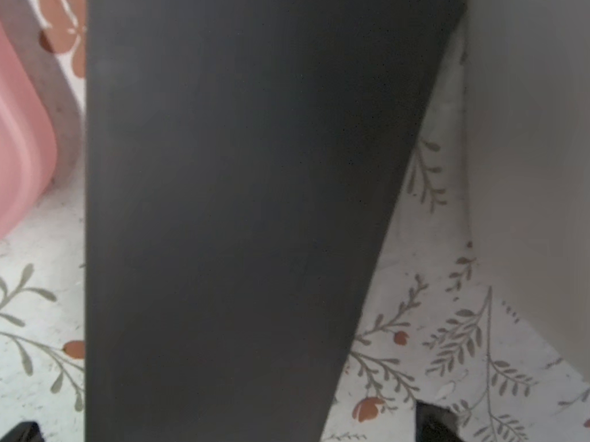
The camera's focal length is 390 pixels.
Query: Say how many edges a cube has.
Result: A cube has twelve edges.
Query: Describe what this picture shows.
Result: A large dark grey flat-looking object lies over a white surface with a leaf and flower pattern, with part of a pink object on the left and a pale object on the right.
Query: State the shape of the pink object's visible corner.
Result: Rounded.
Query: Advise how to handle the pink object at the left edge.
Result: Grip its edge gently.
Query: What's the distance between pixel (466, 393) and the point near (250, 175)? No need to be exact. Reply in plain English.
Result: The distance of pixel (466, 393) from the point near (250, 175) is about 138 mm.
